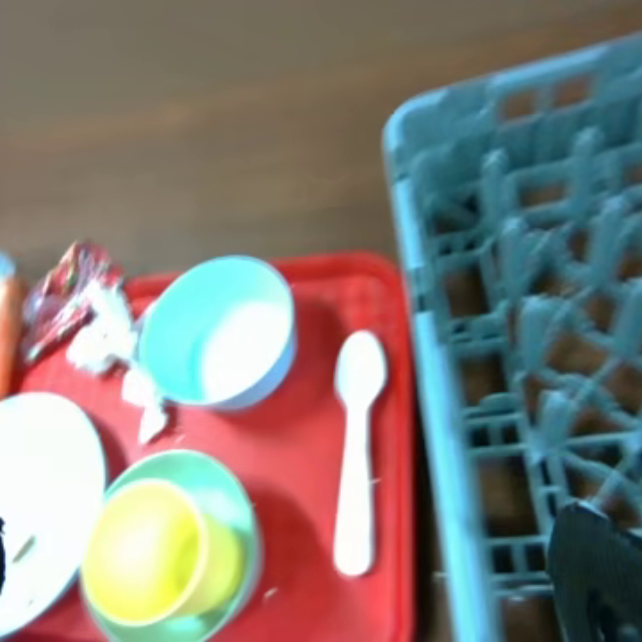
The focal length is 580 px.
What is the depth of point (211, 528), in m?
0.314
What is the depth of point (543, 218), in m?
0.408
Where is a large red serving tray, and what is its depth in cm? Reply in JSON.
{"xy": [277, 443], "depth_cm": 41.1}
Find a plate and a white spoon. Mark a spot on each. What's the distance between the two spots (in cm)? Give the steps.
Plate: at (24, 453), depth ≈ 47.5 cm
White spoon: at (361, 366), depth ≈ 40.7 cm
Offset in the image plane ≈ 27.8 cm
Depth offset = 47.5 - 40.7 = 6.8 cm
Distance = √(offset in the image plane² + depth offset²) = √(27.8² + 6.8²) = 28.6 cm
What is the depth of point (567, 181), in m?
0.419
